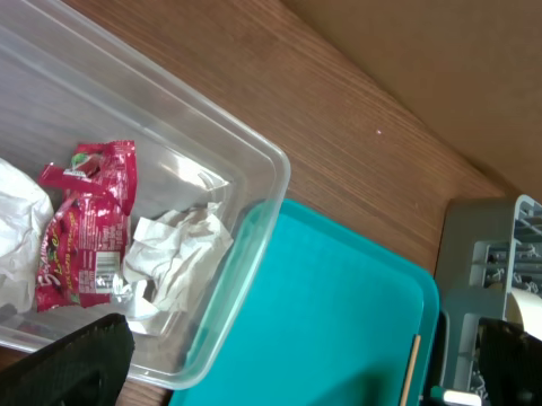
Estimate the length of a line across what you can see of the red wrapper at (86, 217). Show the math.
Physical size ≈ 12.5 cm
Edges: (84, 307), (88, 144)
Size in the image = sqrt((88 - 84)^2 + (307 - 144)^2) = 163 px
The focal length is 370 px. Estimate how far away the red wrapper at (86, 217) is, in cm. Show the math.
Distance from the camera = focal length * physical size / size in the image = 370 * 12.5 / 163 = 28.4 cm
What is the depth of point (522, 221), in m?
0.520
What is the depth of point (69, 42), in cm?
26.2
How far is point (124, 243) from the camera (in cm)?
30.3
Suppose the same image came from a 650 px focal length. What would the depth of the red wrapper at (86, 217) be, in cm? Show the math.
Distance from the camera = focal length * physical size / size in the image = 650 * 12.5 / 163 = 49.8 cm
